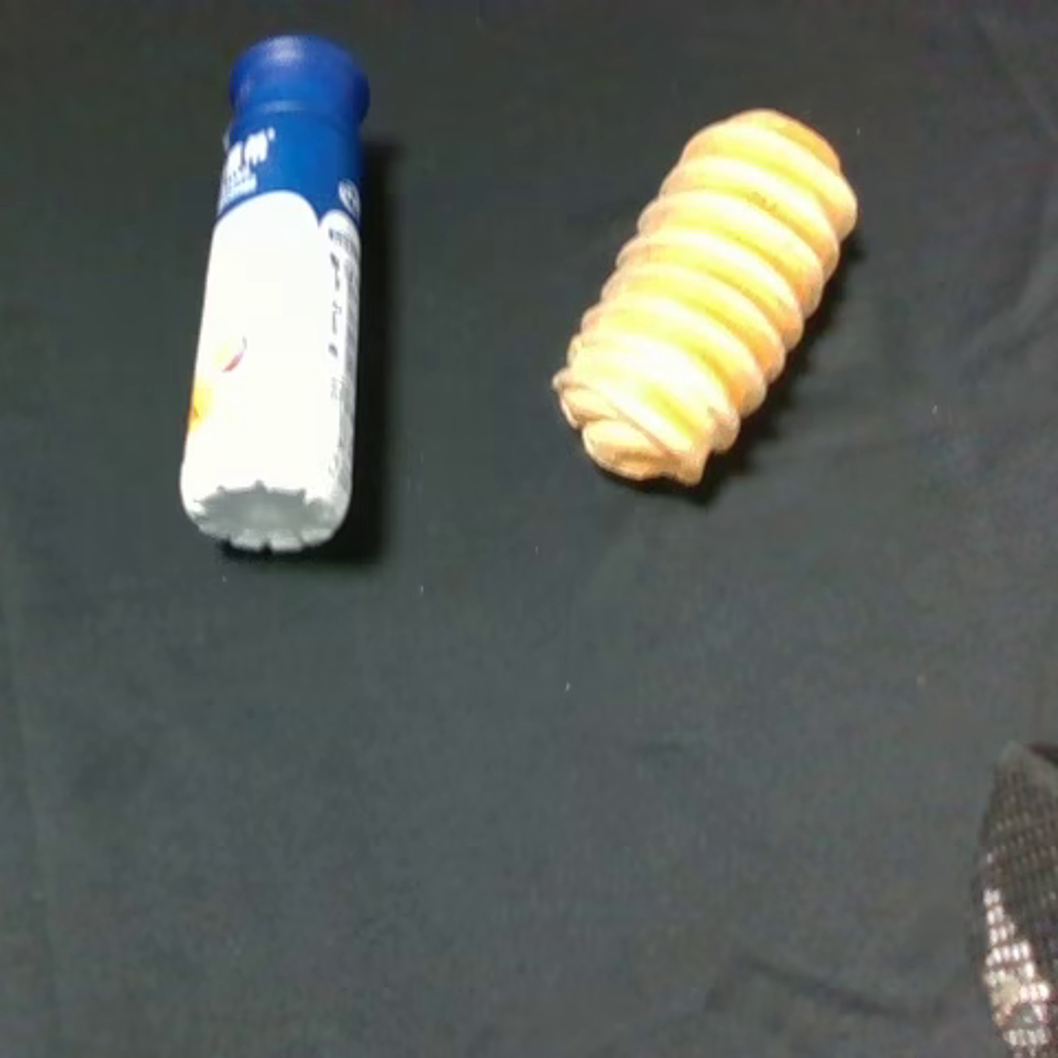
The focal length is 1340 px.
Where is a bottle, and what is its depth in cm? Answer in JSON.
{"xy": [267, 461], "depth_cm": 38.2}
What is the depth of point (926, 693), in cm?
40.7
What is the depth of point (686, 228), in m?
0.442
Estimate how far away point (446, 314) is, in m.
0.468
